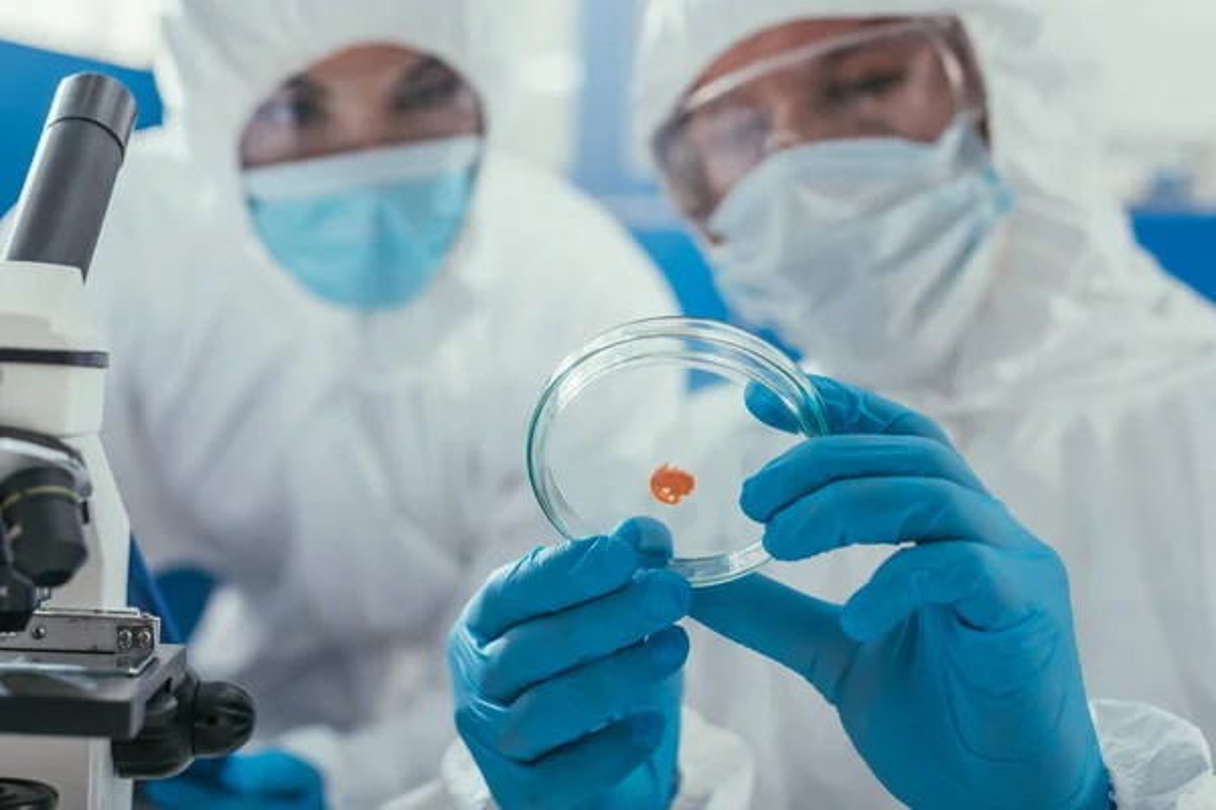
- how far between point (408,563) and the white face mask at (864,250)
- 13.0 inches or so.
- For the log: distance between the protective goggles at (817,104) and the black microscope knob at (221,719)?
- 15.8 inches or so.
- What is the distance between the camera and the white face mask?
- It's 30.9 inches away.
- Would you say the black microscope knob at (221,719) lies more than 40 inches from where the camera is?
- No
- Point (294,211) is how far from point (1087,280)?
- I get 15.8 inches.
